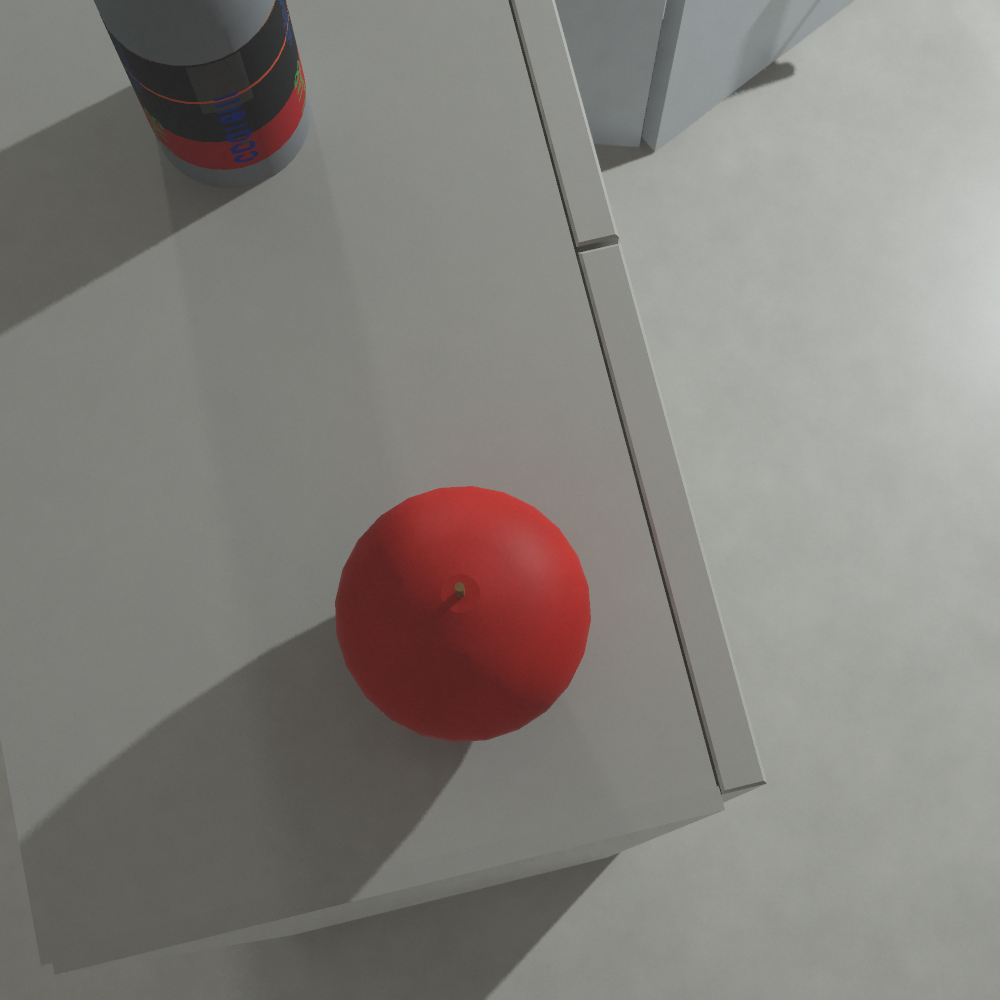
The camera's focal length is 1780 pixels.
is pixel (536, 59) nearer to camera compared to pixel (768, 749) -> Yep
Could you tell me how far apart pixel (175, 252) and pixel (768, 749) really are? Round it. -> Close to 68 cm.
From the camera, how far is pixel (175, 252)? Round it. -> Around 57 cm.
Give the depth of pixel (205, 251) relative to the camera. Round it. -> It's about 57 cm away.
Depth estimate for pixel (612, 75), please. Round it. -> That's 113 cm.
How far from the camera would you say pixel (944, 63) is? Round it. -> It's about 124 cm away.
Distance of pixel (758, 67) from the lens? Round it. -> Looks like 123 cm.
